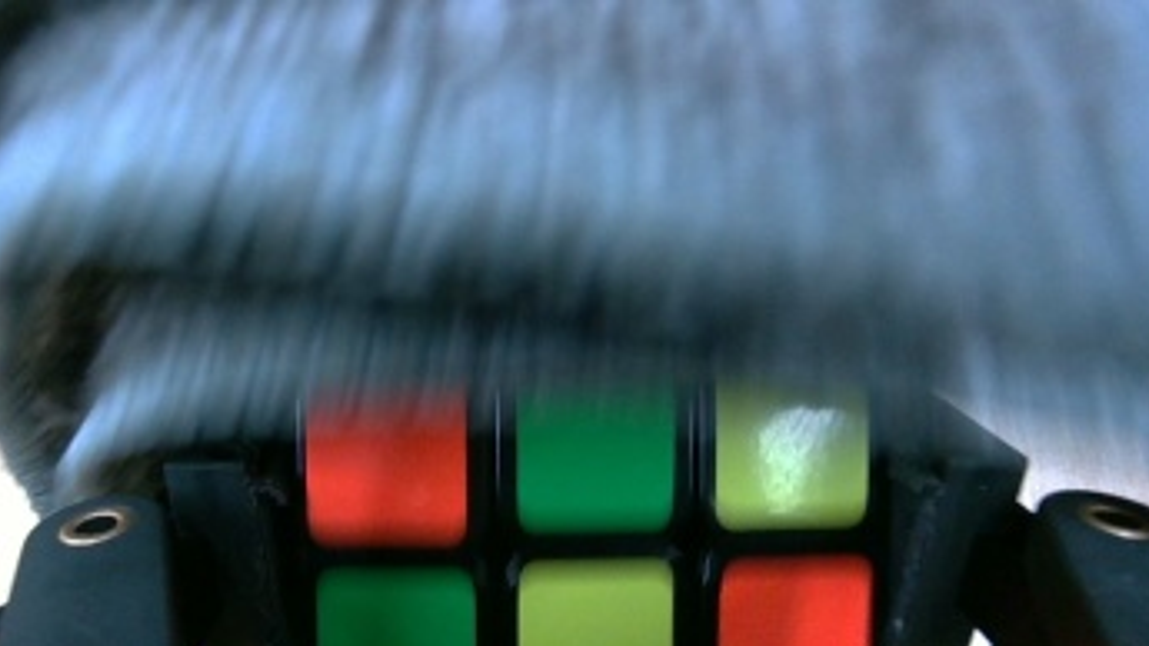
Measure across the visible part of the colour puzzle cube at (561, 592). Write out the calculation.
Actual size ≈ 6.1 cm
Edges: (298, 592), (877, 592)
Size in the image = 877 − 298 = 579 px
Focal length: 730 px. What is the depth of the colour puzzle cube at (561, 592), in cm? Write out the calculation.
Depth = focal length × actual size ÷ size in the image = 730 × 6.1 ÷ 579 = 7.7 cm
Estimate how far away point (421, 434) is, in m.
0.074
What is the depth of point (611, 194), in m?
0.075
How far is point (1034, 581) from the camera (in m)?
0.066
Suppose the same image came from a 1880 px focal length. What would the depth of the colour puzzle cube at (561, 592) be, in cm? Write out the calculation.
Depth = focal length × actual size ÷ size in the image = 1880 × 6.1 ÷ 579 = 19.8 cm
